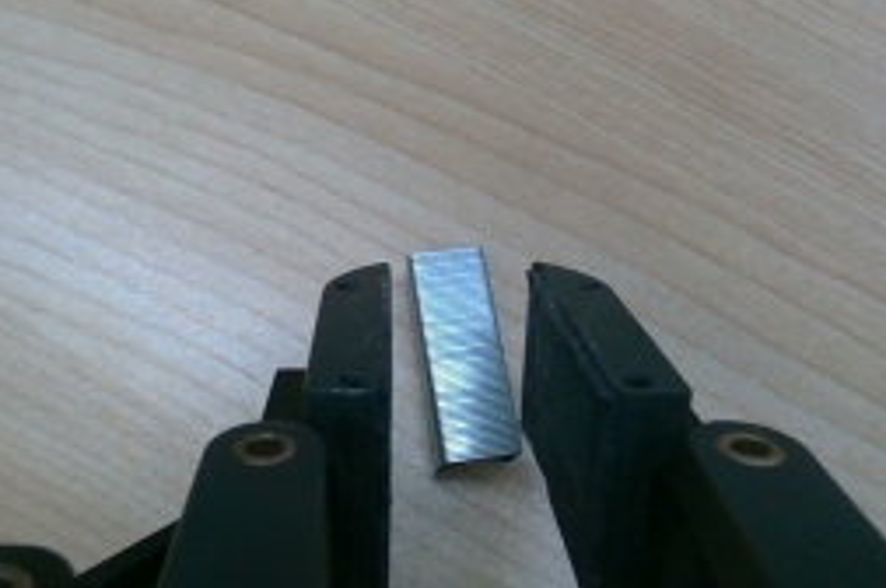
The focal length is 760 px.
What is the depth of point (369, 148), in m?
0.145
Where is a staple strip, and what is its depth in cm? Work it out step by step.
Position in the image: (460, 362)
Edge pixels: (451, 248), (479, 460)
Size in pixels = sqrt((479 - 451)**2 + (460 - 248)**2) = 214 px
Real size ~ 3.1 cm
Depth = focal length * real size / size in pixels = 760 * 3.1 / 214 = 11.0 cm
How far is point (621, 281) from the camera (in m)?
0.137
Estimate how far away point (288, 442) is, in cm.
7.0
